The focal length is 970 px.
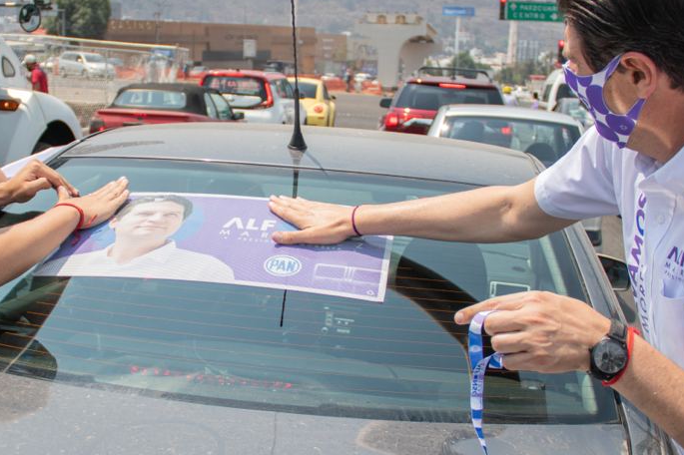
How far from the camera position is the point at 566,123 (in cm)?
928

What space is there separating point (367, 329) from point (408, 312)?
0.11 metres

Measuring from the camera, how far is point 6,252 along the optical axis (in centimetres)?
203

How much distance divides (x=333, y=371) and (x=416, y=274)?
437 mm

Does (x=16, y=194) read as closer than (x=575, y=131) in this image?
Yes

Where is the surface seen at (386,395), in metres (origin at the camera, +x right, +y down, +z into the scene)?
(0.09, 0.34, 1.97)

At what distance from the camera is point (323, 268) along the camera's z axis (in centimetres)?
222

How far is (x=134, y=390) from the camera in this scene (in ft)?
6.19

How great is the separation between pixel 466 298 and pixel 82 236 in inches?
36.9

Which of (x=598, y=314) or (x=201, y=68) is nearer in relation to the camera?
(x=598, y=314)

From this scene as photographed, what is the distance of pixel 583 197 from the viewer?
236cm

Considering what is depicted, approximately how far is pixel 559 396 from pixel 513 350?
0.42 m

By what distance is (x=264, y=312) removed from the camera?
2.19 m

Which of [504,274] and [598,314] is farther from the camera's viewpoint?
[504,274]

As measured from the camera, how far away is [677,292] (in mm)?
1791

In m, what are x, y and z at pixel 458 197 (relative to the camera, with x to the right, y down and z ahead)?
(0.29, -0.08, 2.44)

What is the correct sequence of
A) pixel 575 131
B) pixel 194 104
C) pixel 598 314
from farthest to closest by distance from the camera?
pixel 194 104 > pixel 575 131 > pixel 598 314

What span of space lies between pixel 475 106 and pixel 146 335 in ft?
26.4

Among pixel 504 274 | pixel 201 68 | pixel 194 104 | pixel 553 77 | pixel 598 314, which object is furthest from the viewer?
pixel 201 68

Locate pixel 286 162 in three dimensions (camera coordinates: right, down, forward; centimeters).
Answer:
(-16, -18, 273)

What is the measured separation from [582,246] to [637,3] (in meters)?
1.06

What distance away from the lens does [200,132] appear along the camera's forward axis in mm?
3120

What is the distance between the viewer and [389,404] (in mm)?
1942
